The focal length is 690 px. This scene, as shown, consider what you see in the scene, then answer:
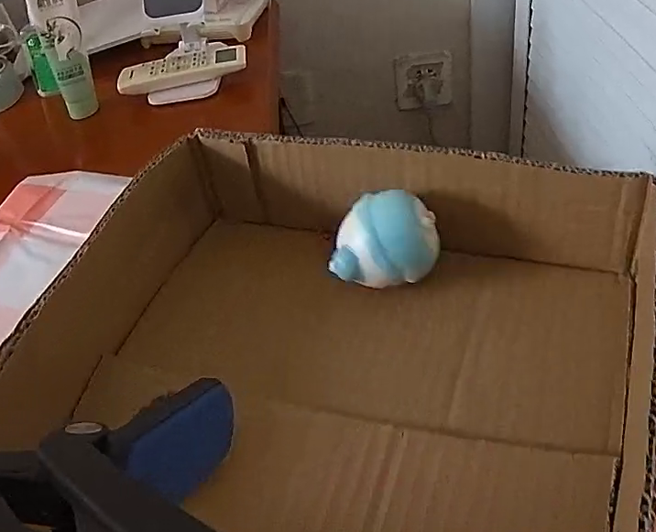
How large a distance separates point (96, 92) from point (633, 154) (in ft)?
1.82

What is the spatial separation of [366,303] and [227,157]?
0.11 m

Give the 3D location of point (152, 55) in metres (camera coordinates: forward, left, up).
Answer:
(0.737, 0.207, 0.234)

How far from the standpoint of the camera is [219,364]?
1.036ft

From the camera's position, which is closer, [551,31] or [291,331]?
[291,331]

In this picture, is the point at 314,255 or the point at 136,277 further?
the point at 314,255

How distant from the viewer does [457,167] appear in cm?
31.4

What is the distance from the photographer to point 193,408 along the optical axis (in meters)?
0.13

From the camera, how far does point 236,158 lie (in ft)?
1.17

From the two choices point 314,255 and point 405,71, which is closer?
point 314,255

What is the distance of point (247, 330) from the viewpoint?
1.081ft

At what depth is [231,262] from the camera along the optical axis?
14.38 inches

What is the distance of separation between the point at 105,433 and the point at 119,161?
518mm

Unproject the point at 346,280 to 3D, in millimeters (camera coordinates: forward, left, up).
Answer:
(322, -9, -7)

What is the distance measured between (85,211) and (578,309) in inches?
12.50

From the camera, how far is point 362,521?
247mm

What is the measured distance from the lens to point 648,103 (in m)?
0.54

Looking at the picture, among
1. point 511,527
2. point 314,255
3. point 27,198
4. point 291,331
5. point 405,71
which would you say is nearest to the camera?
point 511,527

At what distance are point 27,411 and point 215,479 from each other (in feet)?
0.28

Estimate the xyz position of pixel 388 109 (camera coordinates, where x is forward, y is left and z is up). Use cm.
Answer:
(99.2, -8.6, 23.2)

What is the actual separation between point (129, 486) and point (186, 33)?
25.99 inches

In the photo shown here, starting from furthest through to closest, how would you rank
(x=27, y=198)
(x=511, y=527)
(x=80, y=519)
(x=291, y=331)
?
1. (x=27, y=198)
2. (x=291, y=331)
3. (x=511, y=527)
4. (x=80, y=519)

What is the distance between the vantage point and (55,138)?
63.5cm
